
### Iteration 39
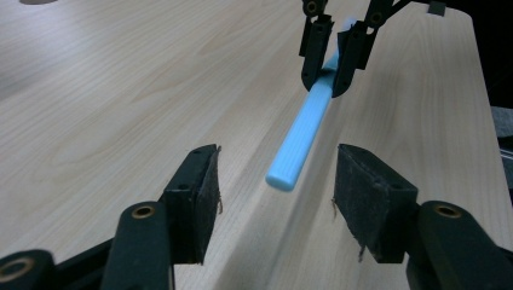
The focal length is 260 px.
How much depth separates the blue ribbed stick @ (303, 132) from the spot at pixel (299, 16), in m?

0.199 metres

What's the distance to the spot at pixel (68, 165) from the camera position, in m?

0.162 metres

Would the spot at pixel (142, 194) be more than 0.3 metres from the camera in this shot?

No


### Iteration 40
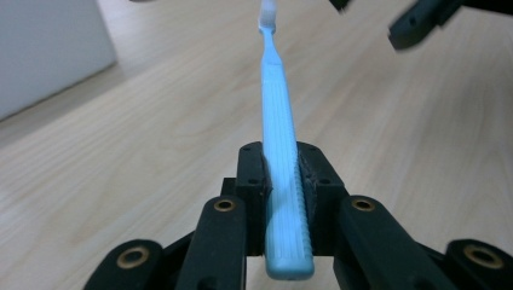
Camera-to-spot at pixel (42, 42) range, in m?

0.197 metres

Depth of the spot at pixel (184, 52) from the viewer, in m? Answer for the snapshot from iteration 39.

0.260 metres


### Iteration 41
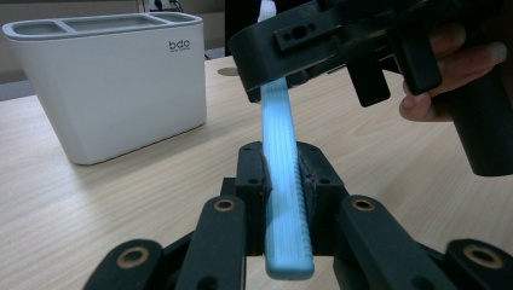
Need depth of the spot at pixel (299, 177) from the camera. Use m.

0.089 metres

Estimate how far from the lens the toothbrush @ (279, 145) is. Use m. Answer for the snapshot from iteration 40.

0.097 metres

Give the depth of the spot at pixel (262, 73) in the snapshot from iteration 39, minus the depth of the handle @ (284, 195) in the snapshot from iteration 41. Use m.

0.156 metres

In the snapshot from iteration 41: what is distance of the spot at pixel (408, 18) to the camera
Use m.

0.112 metres

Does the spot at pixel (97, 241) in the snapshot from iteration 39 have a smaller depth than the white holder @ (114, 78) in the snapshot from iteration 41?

Yes

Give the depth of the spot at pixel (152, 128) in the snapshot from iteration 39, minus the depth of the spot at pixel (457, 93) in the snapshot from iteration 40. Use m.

-0.053 metres

